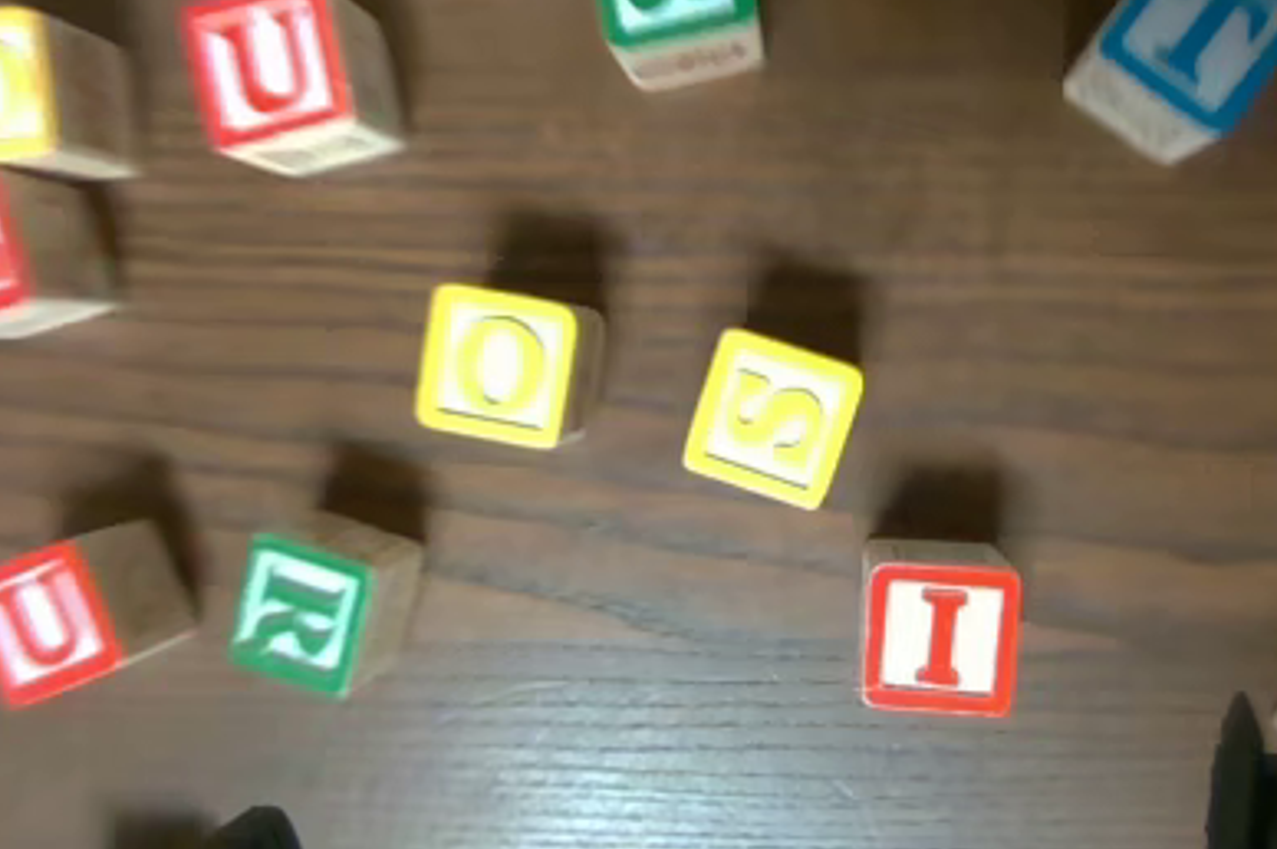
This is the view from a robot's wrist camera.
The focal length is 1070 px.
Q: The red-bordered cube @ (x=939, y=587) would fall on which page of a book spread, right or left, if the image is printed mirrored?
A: left
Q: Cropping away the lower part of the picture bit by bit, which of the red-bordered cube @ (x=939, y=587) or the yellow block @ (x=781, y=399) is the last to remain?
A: the yellow block
